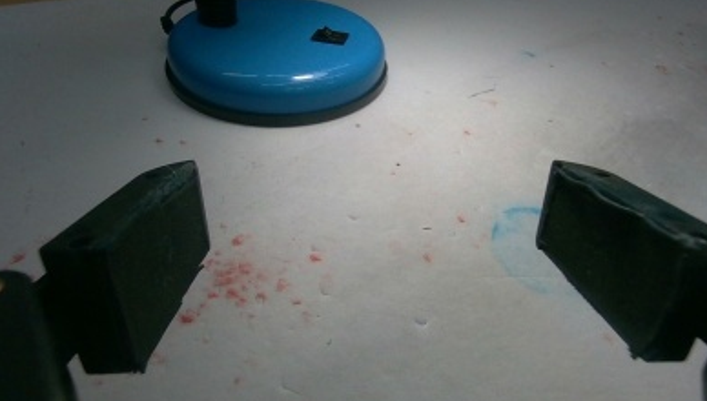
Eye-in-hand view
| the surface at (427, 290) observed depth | 6in |
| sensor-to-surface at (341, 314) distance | 6in |
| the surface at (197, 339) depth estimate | 5in |
